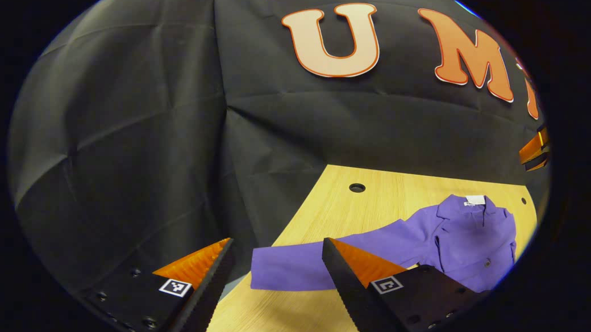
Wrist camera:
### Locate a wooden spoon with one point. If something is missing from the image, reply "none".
none

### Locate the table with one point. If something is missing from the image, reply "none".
(357, 206)

